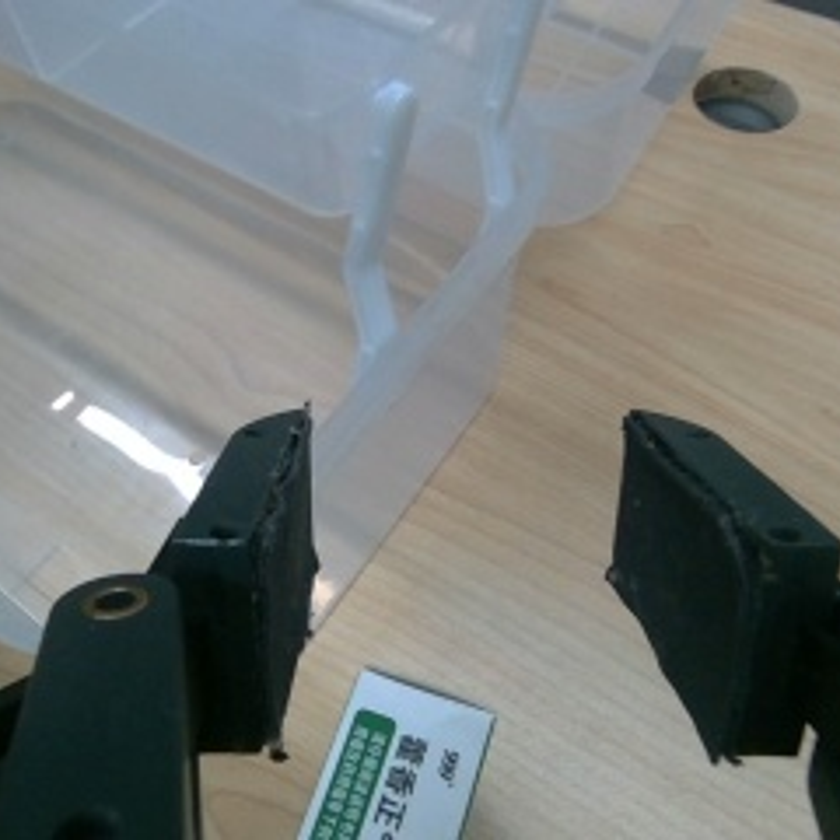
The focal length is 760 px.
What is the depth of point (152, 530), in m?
0.26
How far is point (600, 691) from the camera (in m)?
0.23
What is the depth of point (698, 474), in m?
0.09
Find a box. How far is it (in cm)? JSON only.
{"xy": [393, 792], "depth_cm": 13.6}
